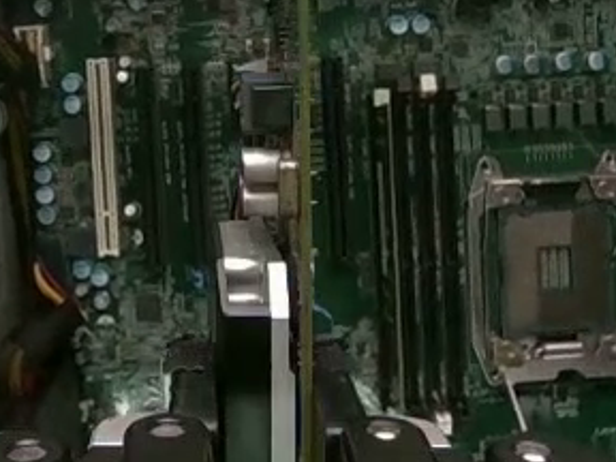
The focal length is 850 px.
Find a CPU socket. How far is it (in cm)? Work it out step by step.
Position in the image: (557, 283)
Opposite edges: (551, 178), (558, 374)
Apparent span = sqrt((558 - 551)^2 + (374 - 178)^2) = 196 px
Actual span ≈ 8.6 cm
Depth = focal length * actual span / apparent span = 850 * 8.6 / 196 = 37.3 cm
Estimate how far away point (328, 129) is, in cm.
37.3
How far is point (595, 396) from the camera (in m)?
0.378
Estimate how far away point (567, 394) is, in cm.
37.8
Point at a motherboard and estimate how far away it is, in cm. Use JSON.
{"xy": [533, 232], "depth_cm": 37.4}
